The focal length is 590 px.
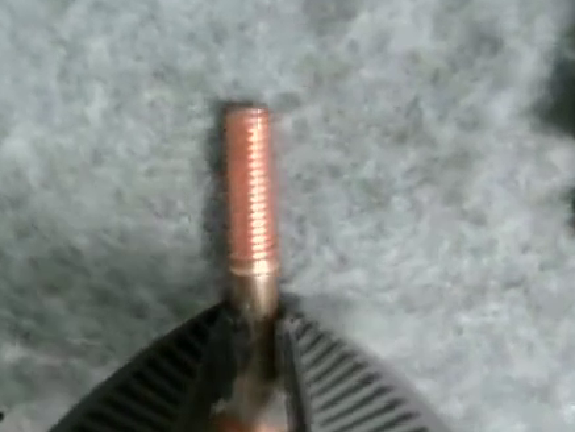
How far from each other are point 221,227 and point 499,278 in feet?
0.18

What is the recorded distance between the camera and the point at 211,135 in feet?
0.36

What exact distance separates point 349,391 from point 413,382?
3.2cm

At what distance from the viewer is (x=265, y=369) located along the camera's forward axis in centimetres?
11.8

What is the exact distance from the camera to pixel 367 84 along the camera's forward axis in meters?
0.11

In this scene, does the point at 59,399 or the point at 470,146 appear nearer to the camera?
the point at 470,146

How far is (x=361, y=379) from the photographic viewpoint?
0.330 feet

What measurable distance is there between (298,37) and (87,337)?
7.6 centimetres

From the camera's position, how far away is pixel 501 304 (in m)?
0.12

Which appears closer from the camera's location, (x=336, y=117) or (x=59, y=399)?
(x=336, y=117)

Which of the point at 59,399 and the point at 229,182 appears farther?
the point at 59,399

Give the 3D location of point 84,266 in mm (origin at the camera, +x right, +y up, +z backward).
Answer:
(-42, -10, -121)

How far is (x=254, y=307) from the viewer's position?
0.375 feet

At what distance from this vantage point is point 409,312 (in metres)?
0.12

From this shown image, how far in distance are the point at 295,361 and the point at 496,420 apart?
0.05 m

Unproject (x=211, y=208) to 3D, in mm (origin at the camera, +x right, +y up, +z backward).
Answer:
(-15, 1, -115)

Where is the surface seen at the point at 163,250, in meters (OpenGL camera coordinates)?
(-0.025, -0.007, -0.119)

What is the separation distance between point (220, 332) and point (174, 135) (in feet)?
0.13

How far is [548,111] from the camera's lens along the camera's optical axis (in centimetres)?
10.6

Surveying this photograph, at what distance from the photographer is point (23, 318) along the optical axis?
0.13 m

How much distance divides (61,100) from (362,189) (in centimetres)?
5.9
